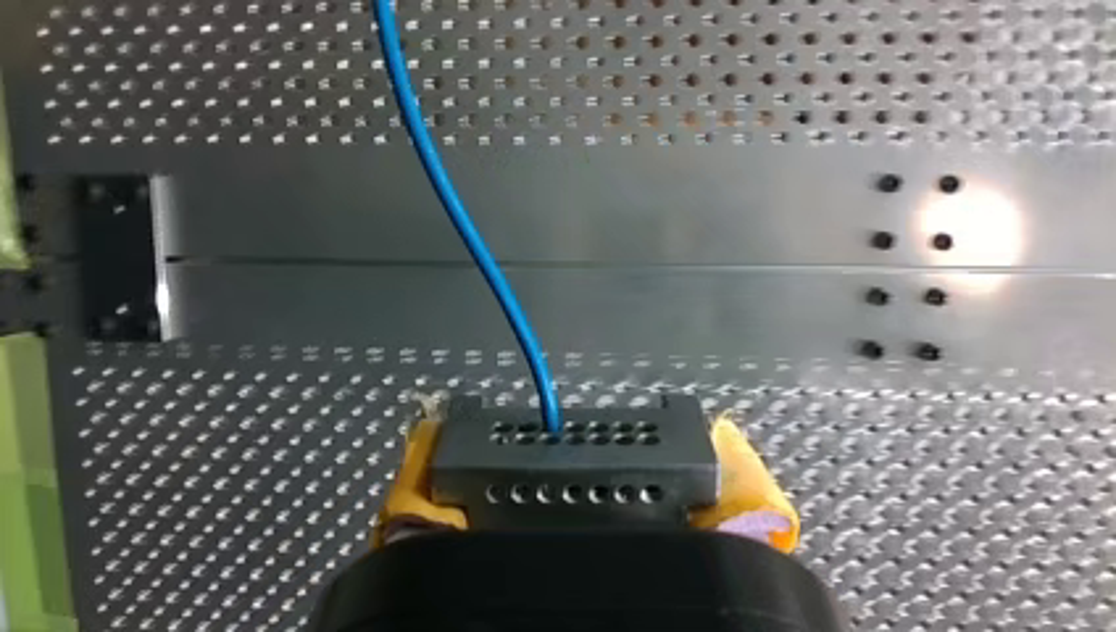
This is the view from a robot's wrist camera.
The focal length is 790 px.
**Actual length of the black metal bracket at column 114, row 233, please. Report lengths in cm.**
9.7 centimeters

